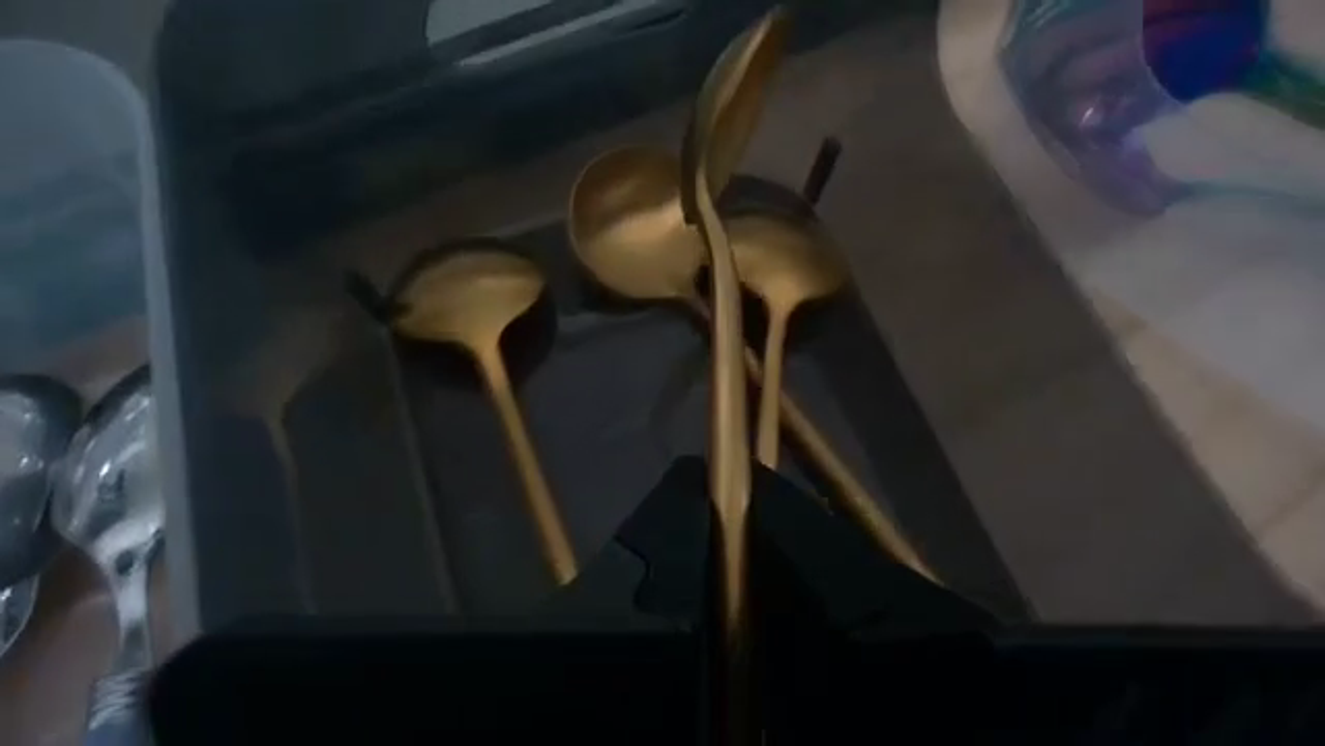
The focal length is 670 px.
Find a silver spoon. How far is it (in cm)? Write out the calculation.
Location: (38, 403)
Edge pixels: (40, 378), (40, 568)
Size in the image = 568 − 378 = 190 px
Actual size ≈ 4.4 cm
Depth = focal length × actual size / size in the image = 670 × 4.4 / 190 = 15.5 cm
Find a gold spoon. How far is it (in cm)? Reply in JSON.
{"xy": [470, 291], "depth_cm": 16.7}
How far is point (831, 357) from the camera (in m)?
0.17
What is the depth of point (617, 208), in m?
0.17
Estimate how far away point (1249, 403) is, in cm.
17.8
